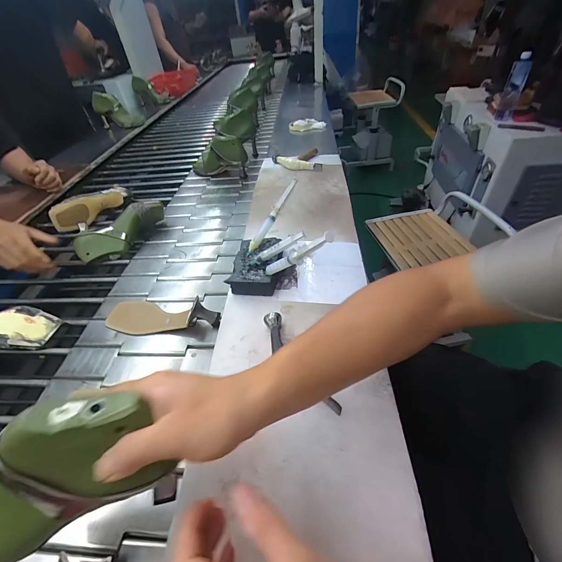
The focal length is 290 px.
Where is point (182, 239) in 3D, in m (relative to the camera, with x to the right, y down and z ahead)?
(-0.262, -0.109, 0.772)

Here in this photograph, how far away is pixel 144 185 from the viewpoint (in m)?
1.09

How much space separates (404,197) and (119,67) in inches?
85.45

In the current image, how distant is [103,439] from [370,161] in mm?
2630

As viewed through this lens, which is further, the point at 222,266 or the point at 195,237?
the point at 195,237

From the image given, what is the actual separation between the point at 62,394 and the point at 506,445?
0.68 m

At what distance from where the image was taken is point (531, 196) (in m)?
1.25

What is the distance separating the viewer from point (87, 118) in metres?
1.77

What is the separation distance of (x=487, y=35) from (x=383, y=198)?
1009 mm

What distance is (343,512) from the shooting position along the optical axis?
0.965 ft

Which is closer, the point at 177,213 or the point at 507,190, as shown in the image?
the point at 177,213

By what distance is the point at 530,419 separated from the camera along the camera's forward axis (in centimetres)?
42.3

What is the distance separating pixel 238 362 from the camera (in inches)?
16.85

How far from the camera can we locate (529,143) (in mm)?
1146

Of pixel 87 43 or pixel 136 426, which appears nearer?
pixel 136 426

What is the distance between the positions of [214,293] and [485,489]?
21.36 inches

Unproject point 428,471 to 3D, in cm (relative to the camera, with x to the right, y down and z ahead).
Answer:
(22.5, 29.1, 44.6)

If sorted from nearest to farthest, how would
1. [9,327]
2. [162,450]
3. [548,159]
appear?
[162,450] → [9,327] → [548,159]

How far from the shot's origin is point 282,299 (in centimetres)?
50.8

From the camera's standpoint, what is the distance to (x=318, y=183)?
31.50 inches

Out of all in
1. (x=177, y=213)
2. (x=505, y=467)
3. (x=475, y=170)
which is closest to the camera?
(x=505, y=467)

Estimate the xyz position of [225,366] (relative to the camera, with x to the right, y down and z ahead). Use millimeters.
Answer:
(-80, 125, 425)

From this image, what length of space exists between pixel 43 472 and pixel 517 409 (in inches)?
22.59
